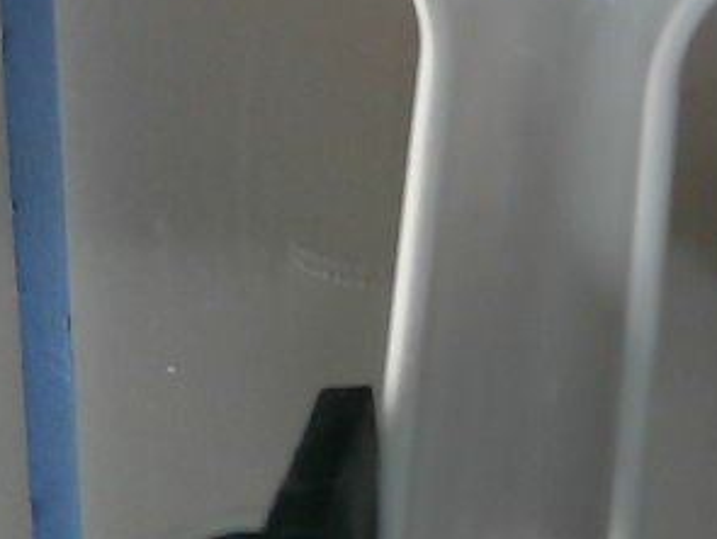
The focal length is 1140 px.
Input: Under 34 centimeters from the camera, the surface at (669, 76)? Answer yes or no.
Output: Yes
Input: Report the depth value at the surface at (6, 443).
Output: The range from the camera to the surface at (6, 443) is 23.6 centimeters.
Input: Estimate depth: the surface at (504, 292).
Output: In camera coordinates, the surface at (504, 292) has a depth of 14.5 centimeters.
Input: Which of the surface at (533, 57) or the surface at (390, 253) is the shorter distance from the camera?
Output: In this photo, of the surface at (533, 57) and the surface at (390, 253), the one closer to the camera is the surface at (533, 57).
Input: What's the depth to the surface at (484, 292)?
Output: The z-distance from the camera to the surface at (484, 292) is 14.5 centimeters.
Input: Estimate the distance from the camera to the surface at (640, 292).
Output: From the look of it, the surface at (640, 292) is 14.3 centimeters from the camera.
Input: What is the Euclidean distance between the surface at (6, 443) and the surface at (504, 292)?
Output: Taking depth into account, the surface at (6, 443) and the surface at (504, 292) are 12.8 centimeters apart.
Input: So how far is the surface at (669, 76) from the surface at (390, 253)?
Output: In the real scene, the surface at (669, 76) and the surface at (390, 253) are separated by 8.2 centimeters, point to point.
